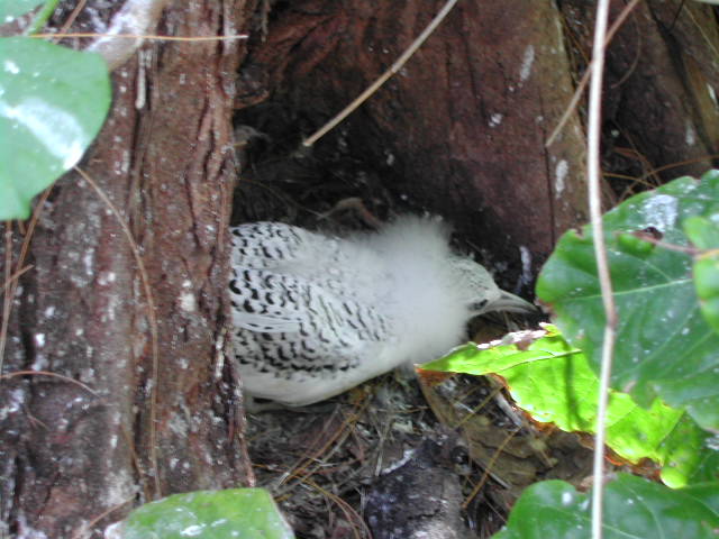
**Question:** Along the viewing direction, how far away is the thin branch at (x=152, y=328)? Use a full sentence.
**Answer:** The thin branch at (x=152, y=328) is at a depth of 103.1 centimetres.

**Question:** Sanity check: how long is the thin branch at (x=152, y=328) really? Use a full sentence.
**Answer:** The estimated length of the thin branch at (x=152, y=328) is 27.0 centimetres.

